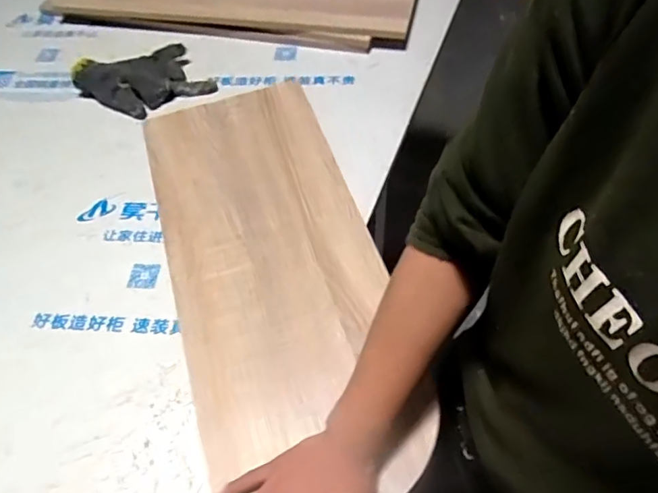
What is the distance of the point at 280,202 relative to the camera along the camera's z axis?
659mm

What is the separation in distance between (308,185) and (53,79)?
1.620ft

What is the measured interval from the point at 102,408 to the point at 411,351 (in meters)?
0.332

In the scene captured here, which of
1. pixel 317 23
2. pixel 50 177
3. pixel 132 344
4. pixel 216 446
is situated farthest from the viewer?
pixel 317 23

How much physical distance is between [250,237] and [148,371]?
0.194 metres

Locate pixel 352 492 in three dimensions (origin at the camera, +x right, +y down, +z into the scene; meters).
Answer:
(0.019, 0.202, 0.411)

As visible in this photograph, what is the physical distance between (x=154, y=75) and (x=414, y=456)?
0.665 meters

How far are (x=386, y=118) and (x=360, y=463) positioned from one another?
19.78 inches

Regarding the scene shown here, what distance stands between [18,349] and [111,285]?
4.74 inches

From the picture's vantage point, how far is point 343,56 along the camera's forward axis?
84.4 cm

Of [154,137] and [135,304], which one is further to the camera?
[154,137]

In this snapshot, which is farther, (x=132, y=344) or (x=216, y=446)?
(x=132, y=344)

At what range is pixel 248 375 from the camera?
1.727 feet

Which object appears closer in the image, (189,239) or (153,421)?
(153,421)

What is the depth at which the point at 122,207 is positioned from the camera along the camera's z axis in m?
0.682

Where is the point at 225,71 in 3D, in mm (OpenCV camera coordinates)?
(-168, -281, 866)

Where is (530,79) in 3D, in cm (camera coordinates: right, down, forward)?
(10.5, -8.6, 28.2)

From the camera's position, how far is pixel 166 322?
22.75 inches

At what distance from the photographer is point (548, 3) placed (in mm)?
254

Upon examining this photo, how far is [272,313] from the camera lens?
1.837ft

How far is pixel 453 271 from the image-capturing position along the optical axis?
0.383 m

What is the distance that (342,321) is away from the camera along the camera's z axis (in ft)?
1.801

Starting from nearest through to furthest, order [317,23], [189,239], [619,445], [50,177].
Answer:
[619,445]
[189,239]
[50,177]
[317,23]
